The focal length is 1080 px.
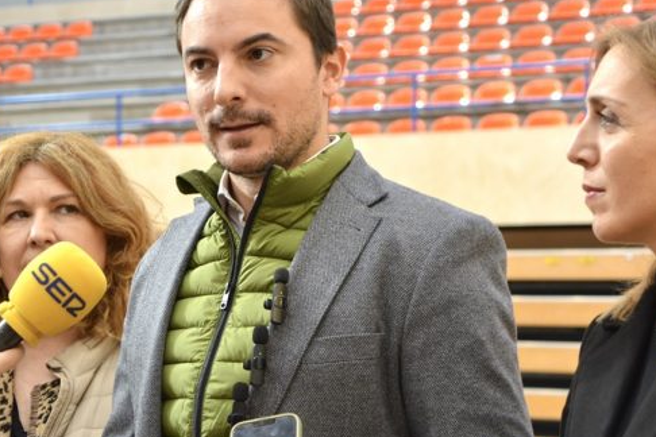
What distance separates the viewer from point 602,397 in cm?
135

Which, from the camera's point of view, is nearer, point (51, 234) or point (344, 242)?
point (344, 242)

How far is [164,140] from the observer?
8.50m

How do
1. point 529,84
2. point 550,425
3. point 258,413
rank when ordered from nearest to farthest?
point 258,413
point 550,425
point 529,84

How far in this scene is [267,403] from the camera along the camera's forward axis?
1481 mm

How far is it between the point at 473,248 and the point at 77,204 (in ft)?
2.99

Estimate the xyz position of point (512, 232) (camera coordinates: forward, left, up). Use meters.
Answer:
(6.32, -1.08, -0.08)

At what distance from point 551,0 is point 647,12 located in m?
1.26

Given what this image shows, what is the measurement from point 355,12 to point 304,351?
30.7 ft

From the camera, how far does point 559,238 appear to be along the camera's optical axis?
6225 millimetres

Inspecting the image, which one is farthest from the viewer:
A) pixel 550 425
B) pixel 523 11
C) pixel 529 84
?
pixel 523 11

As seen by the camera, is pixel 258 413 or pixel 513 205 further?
pixel 513 205

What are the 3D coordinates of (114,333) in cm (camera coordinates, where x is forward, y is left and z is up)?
(210, 41, -22)

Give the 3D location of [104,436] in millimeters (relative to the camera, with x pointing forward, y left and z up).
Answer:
(1808, 373, -364)

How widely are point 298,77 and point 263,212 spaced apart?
8.2 inches

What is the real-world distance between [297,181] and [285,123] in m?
0.09

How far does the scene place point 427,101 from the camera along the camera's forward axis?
8.75 metres

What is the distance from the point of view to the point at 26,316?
5.20ft

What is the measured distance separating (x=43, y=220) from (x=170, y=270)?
454 mm

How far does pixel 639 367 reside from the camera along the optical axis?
1365 millimetres

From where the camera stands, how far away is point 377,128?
766 centimetres

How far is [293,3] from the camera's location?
5.38ft

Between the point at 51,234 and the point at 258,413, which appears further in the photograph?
the point at 51,234
